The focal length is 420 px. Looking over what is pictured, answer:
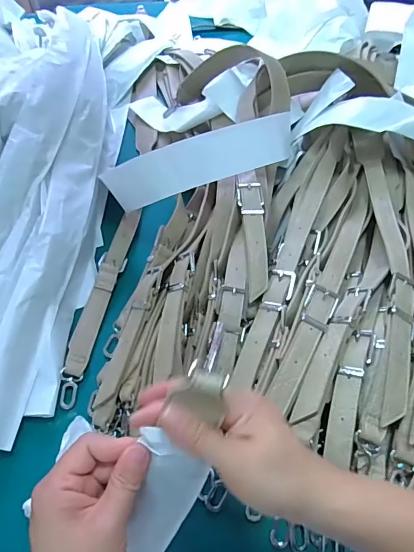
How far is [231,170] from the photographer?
56.3 centimetres

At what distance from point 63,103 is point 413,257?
1.651ft

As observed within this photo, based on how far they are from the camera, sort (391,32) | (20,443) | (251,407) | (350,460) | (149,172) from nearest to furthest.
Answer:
(251,407) < (350,460) < (20,443) < (149,172) < (391,32)

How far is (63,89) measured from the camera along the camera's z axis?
59.3 centimetres

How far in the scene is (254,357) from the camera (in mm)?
433

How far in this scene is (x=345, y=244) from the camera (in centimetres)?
51.0

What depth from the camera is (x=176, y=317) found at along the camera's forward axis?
43.1 cm

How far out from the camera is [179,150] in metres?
0.534

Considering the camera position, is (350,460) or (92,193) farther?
(92,193)

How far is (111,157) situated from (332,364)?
0.507m

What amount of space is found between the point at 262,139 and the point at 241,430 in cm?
42.3

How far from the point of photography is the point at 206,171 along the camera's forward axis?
0.551m

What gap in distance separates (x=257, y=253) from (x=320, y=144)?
244 millimetres

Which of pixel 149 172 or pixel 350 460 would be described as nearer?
pixel 350 460

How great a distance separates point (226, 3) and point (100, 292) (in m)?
0.852

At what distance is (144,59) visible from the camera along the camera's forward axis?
870 mm

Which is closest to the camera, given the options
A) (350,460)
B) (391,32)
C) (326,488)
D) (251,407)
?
(326,488)

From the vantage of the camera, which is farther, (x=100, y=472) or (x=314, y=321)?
(x=314, y=321)

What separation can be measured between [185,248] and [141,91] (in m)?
0.488

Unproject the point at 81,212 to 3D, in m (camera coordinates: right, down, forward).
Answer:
(-0.168, -0.084, 0.555)

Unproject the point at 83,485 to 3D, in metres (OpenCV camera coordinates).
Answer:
(-0.079, 0.134, 0.266)

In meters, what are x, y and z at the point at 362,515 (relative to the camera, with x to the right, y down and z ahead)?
(0.092, 0.141, 0.245)

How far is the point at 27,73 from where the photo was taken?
0.577 meters
